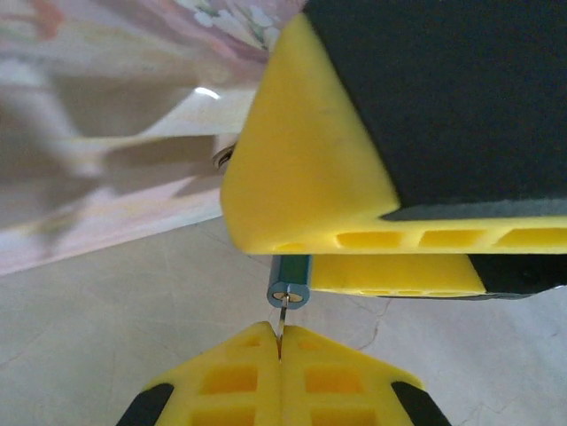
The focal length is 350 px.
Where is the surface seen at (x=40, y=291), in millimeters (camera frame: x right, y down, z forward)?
(-77, 25, 111)

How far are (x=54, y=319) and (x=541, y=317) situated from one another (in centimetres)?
38.7

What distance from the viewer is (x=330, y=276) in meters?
0.119

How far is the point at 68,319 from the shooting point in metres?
0.112

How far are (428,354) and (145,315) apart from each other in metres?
0.164

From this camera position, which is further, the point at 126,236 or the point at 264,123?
the point at 126,236

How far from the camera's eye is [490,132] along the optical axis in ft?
0.127

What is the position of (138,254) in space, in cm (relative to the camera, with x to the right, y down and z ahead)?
(-5.5, 1.6, 13.6)

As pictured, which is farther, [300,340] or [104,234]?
[104,234]

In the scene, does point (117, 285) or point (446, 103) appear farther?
point (117, 285)

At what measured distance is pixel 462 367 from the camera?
216 millimetres

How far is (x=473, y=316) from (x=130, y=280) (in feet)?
0.792

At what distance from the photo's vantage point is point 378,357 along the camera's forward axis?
181 millimetres

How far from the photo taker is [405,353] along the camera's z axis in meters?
0.193

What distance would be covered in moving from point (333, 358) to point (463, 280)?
0.062m

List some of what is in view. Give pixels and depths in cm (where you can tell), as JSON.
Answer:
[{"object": "tiny blue padlock", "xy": [290, 291], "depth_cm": 9.1}, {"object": "thin metal key", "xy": [282, 322]}]

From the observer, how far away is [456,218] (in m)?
0.039

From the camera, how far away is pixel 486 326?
0.848 ft
